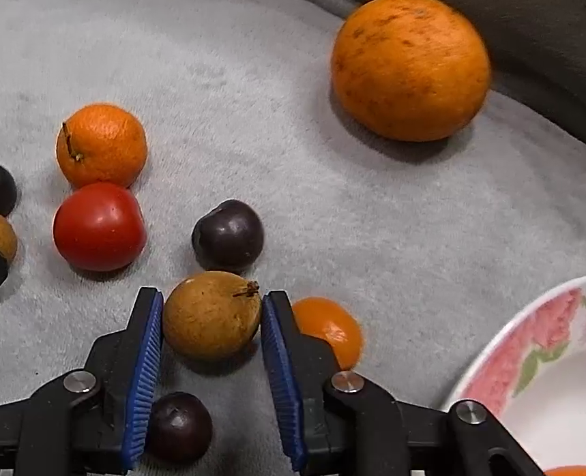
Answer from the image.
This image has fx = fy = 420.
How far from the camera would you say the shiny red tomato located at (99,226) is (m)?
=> 0.126
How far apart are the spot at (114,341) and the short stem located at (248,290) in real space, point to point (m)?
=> 0.043
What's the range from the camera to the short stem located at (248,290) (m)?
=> 0.123
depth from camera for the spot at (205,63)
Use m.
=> 0.199
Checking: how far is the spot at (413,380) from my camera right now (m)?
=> 0.135
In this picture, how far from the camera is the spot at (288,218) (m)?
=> 0.161
